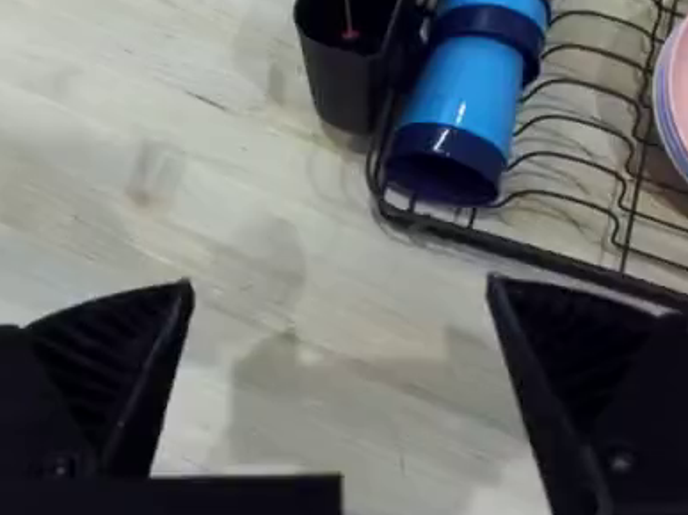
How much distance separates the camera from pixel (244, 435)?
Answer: 430 mm
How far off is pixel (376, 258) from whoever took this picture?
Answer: 457 mm
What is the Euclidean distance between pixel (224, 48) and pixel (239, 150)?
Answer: 79 mm
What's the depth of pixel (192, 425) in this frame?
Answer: 428 mm
